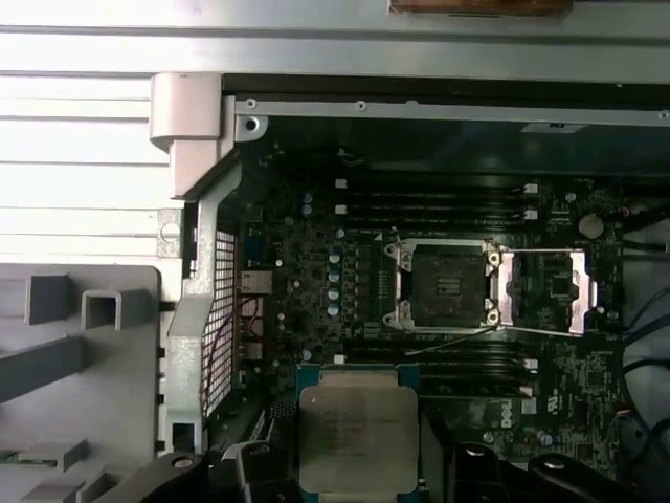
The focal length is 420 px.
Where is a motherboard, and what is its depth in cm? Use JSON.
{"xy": [479, 280], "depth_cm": 33.2}
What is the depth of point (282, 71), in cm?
36.0
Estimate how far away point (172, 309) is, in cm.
35.6
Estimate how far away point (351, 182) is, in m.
0.33
